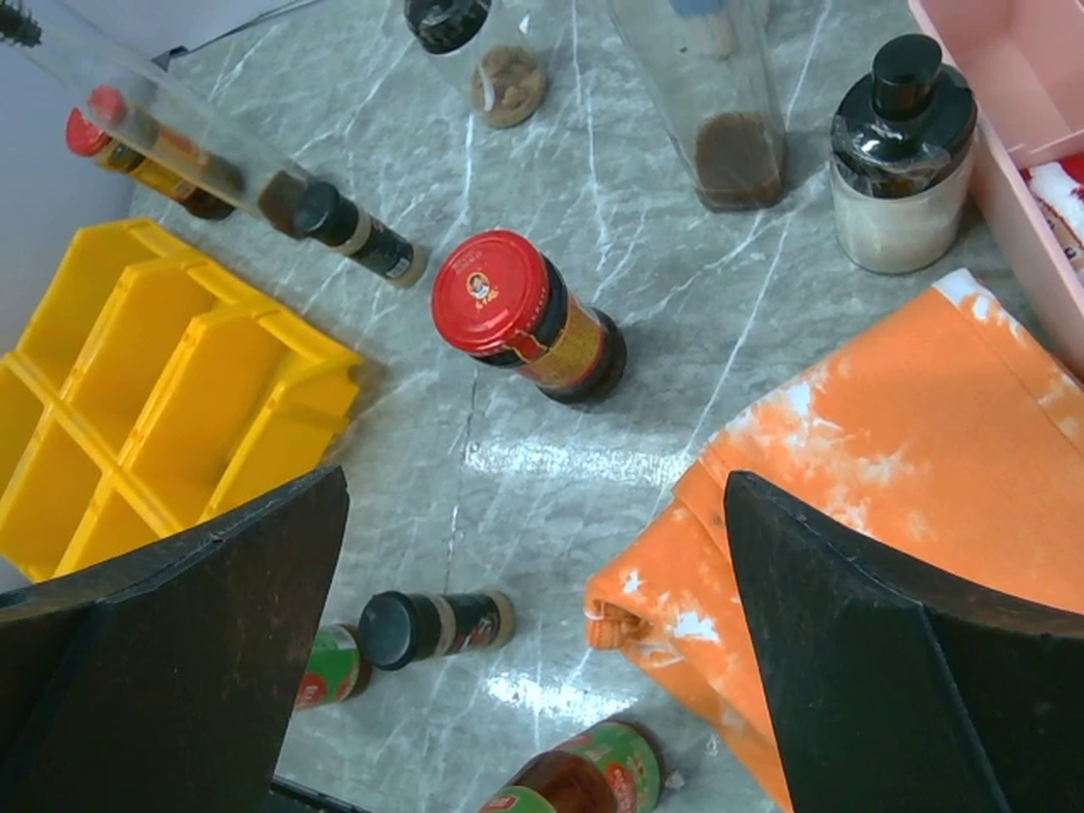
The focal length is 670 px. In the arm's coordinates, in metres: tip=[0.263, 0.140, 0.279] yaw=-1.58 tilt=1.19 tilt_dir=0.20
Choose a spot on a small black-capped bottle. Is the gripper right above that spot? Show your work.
Small black-capped bottle: at (326, 219)
Where the gripper would land: (761, 548)
Gap right in the image ≈ -0.251 m
Gap up in the image ≈ 0.218 m
Image right, in the arm's axes = (cos(yaw), sin(yaw)) = (cos(-1.58), sin(-1.58)) = (-0.009, -1.000)
Image up, in the arm's axes = (-sin(yaw), cos(yaw)) = (1.000, -0.009)
Move = gap right * image right + gap up * image up = -0.251 * (-0.009, -1.000) + 0.218 * (1.000, -0.009) = (0.220, 0.249) m
New position = tip + move = (0.263, 0.140) + (0.220, 0.249) = (0.483, 0.389) m
Length of the move = sqrt(0.220^2 + 0.249^2) = 0.332 m
Lined up (within 0.02 m)? 0.332 >= 0.02, so no
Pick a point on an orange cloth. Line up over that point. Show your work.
Orange cloth: at (935, 432)
Where the gripper would land: (761, 548)
Gap right in the image ≈ 0.093 m
Gap up in the image ≈ 0.051 m
Image right, in the arm's axes = (cos(yaw), sin(yaw)) = (cos(-1.58), sin(-1.58)) = (-0.009, -1.000)
Image up, in the arm's axes = (-sin(yaw), cos(yaw)) = (1.000, -0.009)
Move = gap right * image right + gap up * image up = 0.093 * (-0.009, -1.000) + 0.051 * (1.000, -0.009) = (0.050, -0.093) m
New position = tip + move = (0.263, 0.140) + (0.050, -0.093) = (0.313, 0.047) m
Length of the move = sqrt(0.050^2 + (-0.093)^2) = 0.106 m
Lined up before moving (within 0.02 m)? 0.106 >= 0.02, so no
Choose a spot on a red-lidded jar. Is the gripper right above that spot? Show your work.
Red-lidded jar: at (505, 309)
Where the gripper would land: (761, 548)
Gap right in the image ≈ -0.089 m
Gap up in the image ≈ 0.110 m
Image right, in the arm's axes = (cos(yaw), sin(yaw)) = (cos(-1.58), sin(-1.58)) = (-0.009, -1.000)
Image up, in the arm's axes = (-sin(yaw), cos(yaw)) = (1.000, -0.009)
Move = gap right * image right + gap up * image up = -0.089 * (-0.009, -1.000) + 0.110 * (1.000, -0.009) = (0.111, 0.088) m
New position = tip + move = (0.263, 0.140) + (0.111, 0.088) = (0.374, 0.228) m
Length of the move = sqrt(0.111^2 + 0.088^2) = 0.142 m
Lined up (within 0.02 m)? 0.142 >= 0.02, so no
